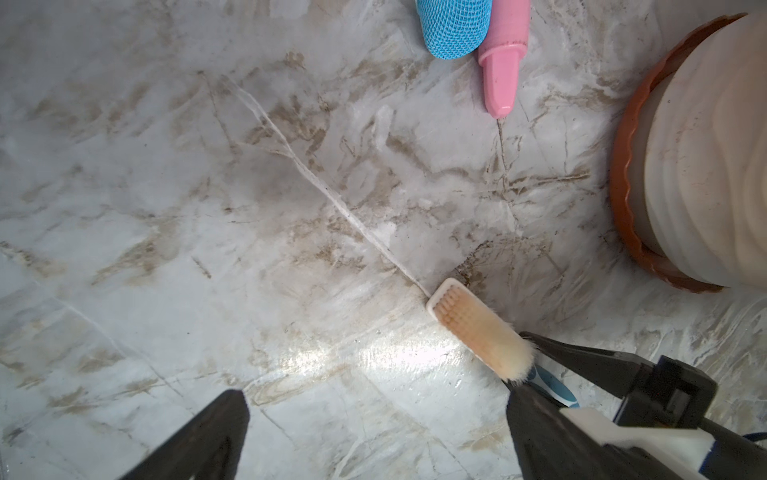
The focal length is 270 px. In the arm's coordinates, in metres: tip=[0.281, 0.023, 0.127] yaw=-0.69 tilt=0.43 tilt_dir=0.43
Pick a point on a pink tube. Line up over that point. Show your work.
Pink tube: pixel (504, 45)
Where the gripper would land: (349, 306)
Offset right in the image: about 0.104 m
Offset up in the image: about 0.170 m
Image right, in the arm's axes = (cos(yaw), sin(yaw)) = (cos(-0.69), sin(-0.69)) = (0.771, -0.637)
Image up, in the arm's axes = (-sin(yaw), cos(yaw)) = (0.637, 0.771)
Move = offset right * image right + offset up * image up = 0.104 * (0.771, -0.637) + 0.170 * (0.637, 0.771) = (0.188, 0.065) m
New position = tip + move = (0.281, 0.023) + (0.188, 0.065) = (0.469, 0.088) m
Distance to move = sqrt(0.188^2 + 0.065^2) = 0.199 m
Lined up to begin with (within 0.02 m)? 0.199 >= 0.02, so no
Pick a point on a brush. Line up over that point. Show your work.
Brush: pixel (485, 334)
Where the gripper would land: (349, 306)
Offset right in the image: about 0.096 m
Offset up in the image: about -0.016 m
Image right, in the arm's axes = (cos(yaw), sin(yaw)) = (cos(-0.69), sin(-0.69)) = (0.771, -0.637)
Image up, in the arm's axes = (-sin(yaw), cos(yaw)) = (0.637, 0.771)
Move = offset right * image right + offset up * image up = 0.096 * (0.771, -0.637) + (-0.016) * (0.637, 0.771) = (0.064, -0.073) m
New position = tip + move = (0.281, 0.023) + (0.064, -0.073) = (0.345, -0.050) m
Distance to move = sqrt(0.064^2 + (-0.073)^2) = 0.097 m
Lined up to begin with (within 0.02 m)? 0.097 >= 0.02, so no
